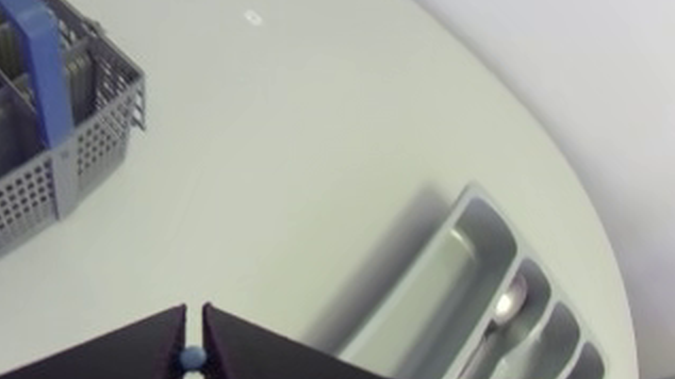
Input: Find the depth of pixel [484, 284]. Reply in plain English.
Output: Pixel [484, 284] has a depth from the camera of 18.3 inches.
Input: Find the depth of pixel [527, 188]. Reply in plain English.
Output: Pixel [527, 188] has a depth from the camera of 24.1 inches.
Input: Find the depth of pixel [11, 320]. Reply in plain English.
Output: Pixel [11, 320] has a depth from the camera of 11.2 inches.
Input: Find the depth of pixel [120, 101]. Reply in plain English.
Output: Pixel [120, 101] has a depth from the camera of 10.9 inches.
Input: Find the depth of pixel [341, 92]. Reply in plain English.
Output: Pixel [341, 92] has a depth from the camera of 20.8 inches.
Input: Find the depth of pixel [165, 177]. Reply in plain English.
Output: Pixel [165, 177] has a depth from the camera of 15.5 inches.
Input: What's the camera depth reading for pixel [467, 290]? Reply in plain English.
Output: Pixel [467, 290] is at a depth of 18.9 inches.
